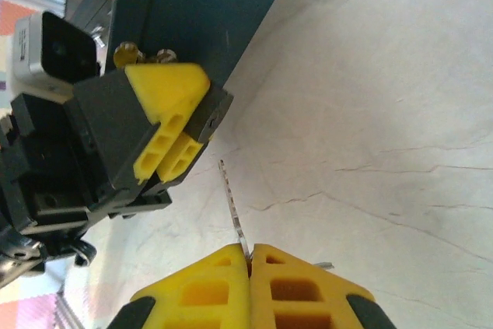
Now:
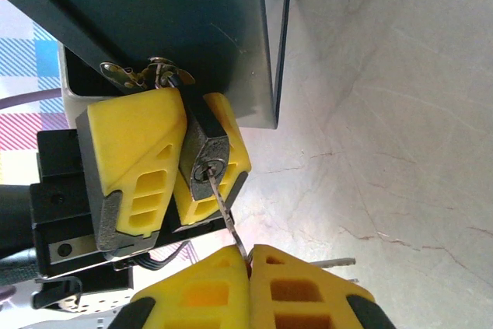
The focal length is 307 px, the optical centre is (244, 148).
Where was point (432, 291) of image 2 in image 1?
[316, 226]
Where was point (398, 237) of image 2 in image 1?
[291, 196]
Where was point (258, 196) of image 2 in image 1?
[165, 209]
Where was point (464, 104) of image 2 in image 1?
[328, 92]
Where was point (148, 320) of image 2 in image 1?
on the gripper
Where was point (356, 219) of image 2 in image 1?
[260, 195]
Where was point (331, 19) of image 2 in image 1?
hidden
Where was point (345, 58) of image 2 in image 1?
[251, 74]
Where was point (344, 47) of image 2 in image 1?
[250, 67]
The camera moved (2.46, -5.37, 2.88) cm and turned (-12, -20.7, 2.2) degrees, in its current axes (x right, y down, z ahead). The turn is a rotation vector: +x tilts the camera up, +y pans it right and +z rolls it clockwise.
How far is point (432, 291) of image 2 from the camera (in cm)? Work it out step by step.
Match in image 1: (316, 226)
Lens distortion: small
Without the rotation = (316, 226) rotated by (12, 20.7, -2.2) degrees = (448, 161)
Disparity in y = 161 - 291 = -130 px
Pixels from centre = 161 - 148 = 13 px
Depth = (focal length · move down - pixels from centre · move ahead) / disparity = (307 · (-5.37) - 13 · 2.88) / (-130) = (-1648.59 - 37.44) / (-130) = -1686.03 / (-130) = 13.0 cm
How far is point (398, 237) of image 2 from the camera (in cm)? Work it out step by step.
Match in image 1: (291, 196)
Lens distortion: small
Without the rotation = (291, 196) rotated by (12, 20.7, -2.2) degrees = (417, 128)
Disparity in y = 128 - 237 = -109 px
Pixels from centre = 128 - 148 = -20 px
Depth = (focal length · move down - pixels from centre · move ahead) / disparity = (307 · (-5.37) - (-20) · 2.88) / (-109) = (-1648.59 - (-57.6)) / (-109) = -1590.99 / (-109) = 14.6 cm
